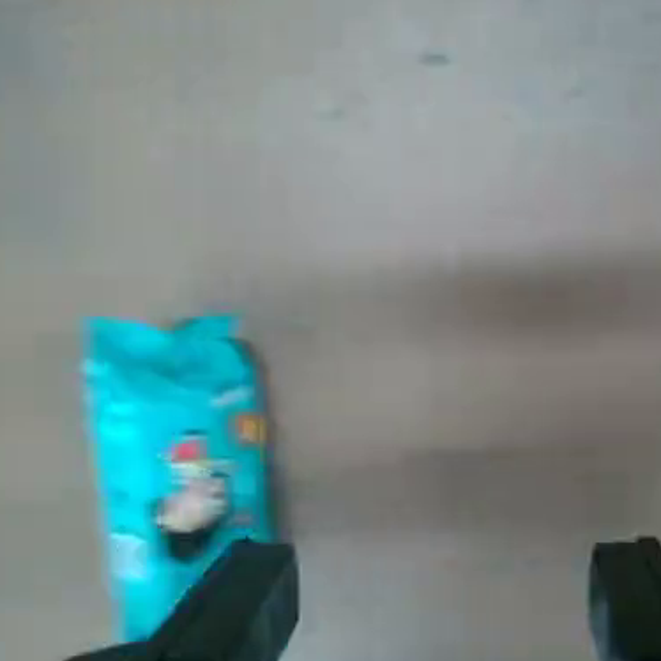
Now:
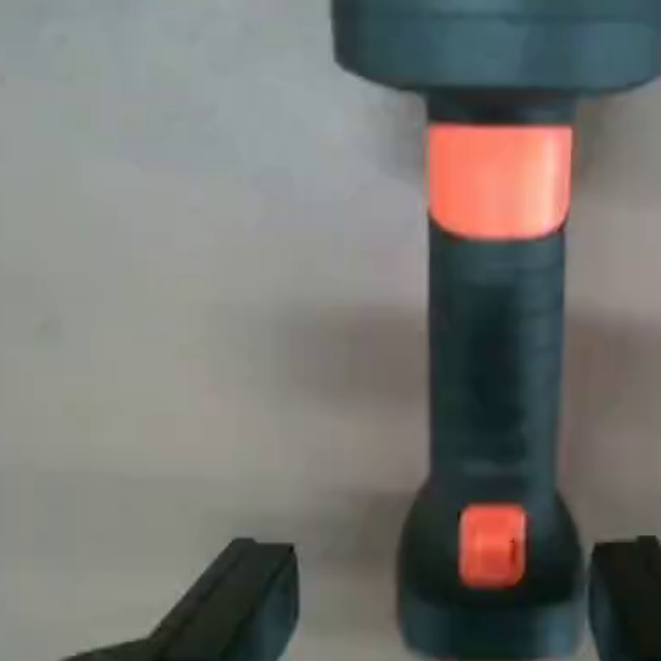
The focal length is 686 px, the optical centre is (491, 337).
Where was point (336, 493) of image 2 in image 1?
out of view
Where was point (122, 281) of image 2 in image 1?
out of view
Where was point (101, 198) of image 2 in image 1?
out of view
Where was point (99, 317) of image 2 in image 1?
out of view
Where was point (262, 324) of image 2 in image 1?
out of view
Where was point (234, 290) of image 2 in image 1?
out of view
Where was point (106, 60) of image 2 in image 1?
out of view
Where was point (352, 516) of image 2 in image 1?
out of view
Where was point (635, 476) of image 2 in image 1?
out of view
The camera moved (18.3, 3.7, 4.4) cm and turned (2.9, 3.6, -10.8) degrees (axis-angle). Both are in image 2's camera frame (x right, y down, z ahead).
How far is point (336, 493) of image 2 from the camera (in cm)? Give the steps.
Same point in image 1: out of view, so can't triangulate
Estimated depth ~ 22.6 cm
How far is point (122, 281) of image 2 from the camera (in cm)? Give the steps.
Same point in image 1: out of view, so can't triangulate
Estimated depth ~ 21.4 cm
